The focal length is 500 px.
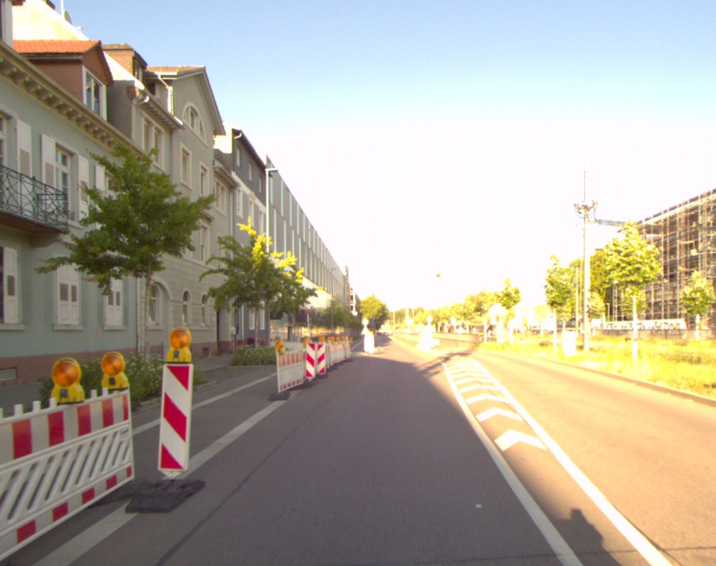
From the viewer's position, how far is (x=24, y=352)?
14345 millimetres

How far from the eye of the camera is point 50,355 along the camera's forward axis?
15.3 m

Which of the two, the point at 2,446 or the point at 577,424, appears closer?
the point at 2,446

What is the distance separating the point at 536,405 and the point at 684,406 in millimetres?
2697

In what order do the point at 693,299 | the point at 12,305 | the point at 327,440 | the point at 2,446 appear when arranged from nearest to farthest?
the point at 2,446
the point at 327,440
the point at 12,305
the point at 693,299

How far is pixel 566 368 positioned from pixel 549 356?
617 centimetres

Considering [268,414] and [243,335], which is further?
[243,335]

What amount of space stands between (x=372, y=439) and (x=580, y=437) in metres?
3.07

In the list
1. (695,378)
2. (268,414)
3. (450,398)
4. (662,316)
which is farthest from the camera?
(662,316)

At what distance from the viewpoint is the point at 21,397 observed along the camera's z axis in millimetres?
12459

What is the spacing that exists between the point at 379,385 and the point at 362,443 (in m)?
7.71

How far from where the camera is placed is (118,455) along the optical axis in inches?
194

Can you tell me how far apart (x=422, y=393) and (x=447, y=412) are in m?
2.86

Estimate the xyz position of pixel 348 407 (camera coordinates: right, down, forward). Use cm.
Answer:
(-16, 272, 1068)

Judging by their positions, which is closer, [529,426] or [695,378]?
[529,426]

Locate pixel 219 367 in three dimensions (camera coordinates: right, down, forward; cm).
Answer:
(-608, 382, 2272)

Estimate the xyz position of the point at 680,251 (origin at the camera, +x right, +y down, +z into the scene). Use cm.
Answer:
(5056, -474, 7558)

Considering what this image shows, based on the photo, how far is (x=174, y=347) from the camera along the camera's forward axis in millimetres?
23642

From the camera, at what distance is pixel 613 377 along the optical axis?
13880mm

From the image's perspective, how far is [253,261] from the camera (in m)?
24.2

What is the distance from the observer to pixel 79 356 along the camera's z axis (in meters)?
16.8

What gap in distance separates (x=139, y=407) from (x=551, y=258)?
26382 millimetres

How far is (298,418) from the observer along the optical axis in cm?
975
